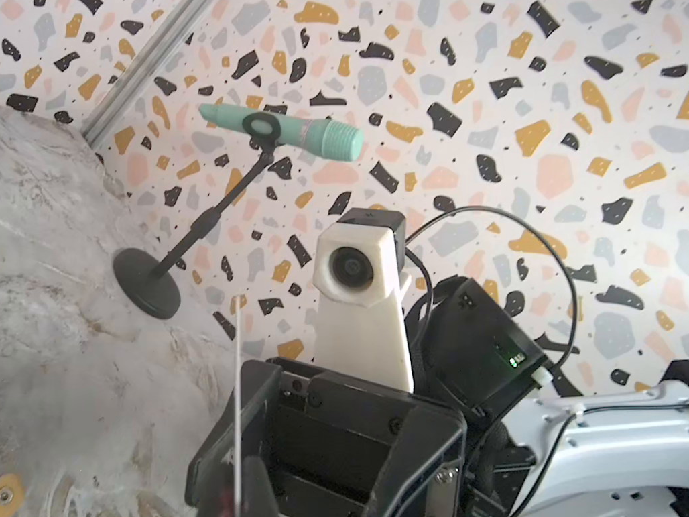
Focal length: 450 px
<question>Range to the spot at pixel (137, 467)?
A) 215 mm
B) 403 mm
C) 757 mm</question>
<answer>B</answer>
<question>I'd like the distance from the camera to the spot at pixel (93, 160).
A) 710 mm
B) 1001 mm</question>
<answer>A</answer>
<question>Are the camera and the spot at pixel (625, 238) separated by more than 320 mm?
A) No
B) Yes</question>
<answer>B</answer>
